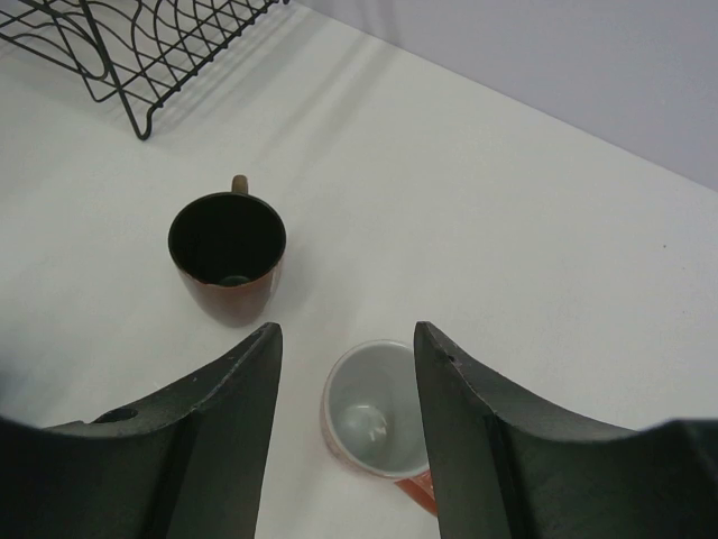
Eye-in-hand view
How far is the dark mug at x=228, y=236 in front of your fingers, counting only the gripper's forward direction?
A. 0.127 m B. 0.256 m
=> A. 0.127 m
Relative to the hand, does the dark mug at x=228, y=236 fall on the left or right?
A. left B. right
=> A. left
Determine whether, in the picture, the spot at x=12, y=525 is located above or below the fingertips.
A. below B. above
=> A. below
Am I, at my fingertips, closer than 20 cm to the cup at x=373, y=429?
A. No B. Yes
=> B. Yes
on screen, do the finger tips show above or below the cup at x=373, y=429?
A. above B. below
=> A. above
